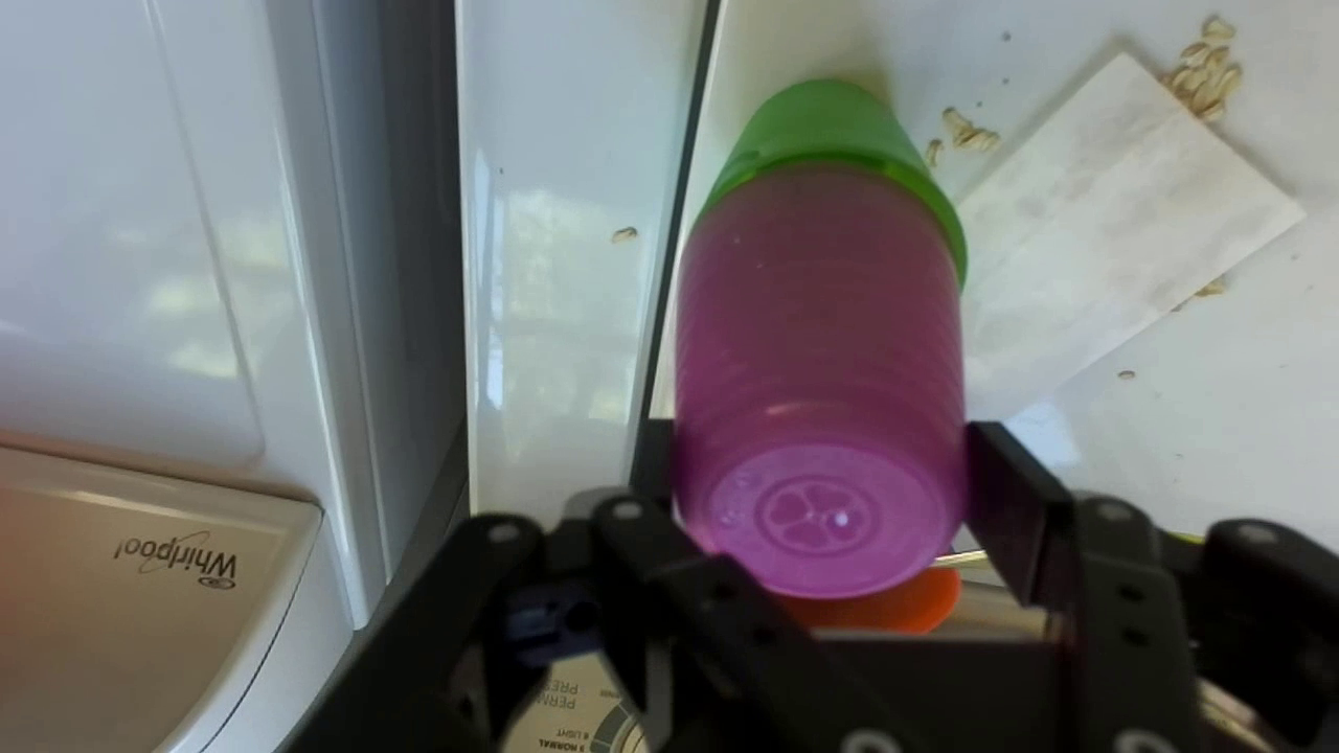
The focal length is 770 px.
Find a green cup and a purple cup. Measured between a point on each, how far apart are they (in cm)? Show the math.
Green cup: at (820, 123), depth ≈ 20.7 cm
Purple cup: at (820, 440), depth ≈ 13.8 cm
Offset across the image ≈ 8.1 cm
Depth offset = 20.7 - 13.8 = 6.9 cm
Straight-line distance = √(offset across the image² + depth offset²) = √(8.1² + 6.9²) = 10.6 cm
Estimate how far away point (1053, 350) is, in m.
0.317
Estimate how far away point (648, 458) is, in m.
0.143
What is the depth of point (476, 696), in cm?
9.3
